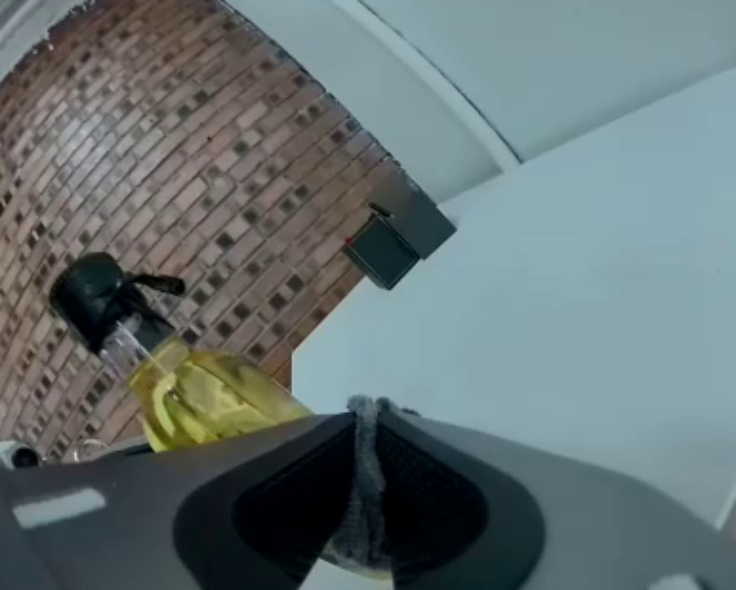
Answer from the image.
**How far from the camera would you say the point at x=300, y=233 is? [centimeters] Roughly is fine.**
81 centimetres

**In terms of distance to the camera, which is greater: the point at x=304, y=331 or the point at x=475, y=413?**
the point at x=304, y=331

**Compute the depth of the point at x=431, y=361 in camera coordinates. [centimeters] Roughly is fine.**
25 centimetres

**which one is more distant the point at x=550, y=224 or the point at x=216, y=281**
the point at x=216, y=281

**How far does the point at x=199, y=216 lie from the point of view of this shot? [centimeters] Roughly is fine.**
74 centimetres

**I want to know how far the point at x=304, y=331 is from the point at x=475, y=413. [centimeters] Roughly is fine.**
72 centimetres

**Distance between the point at x=550, y=224 and the point at x=199, y=216 please
[centimeters] Roughly is fine.**
85 centimetres

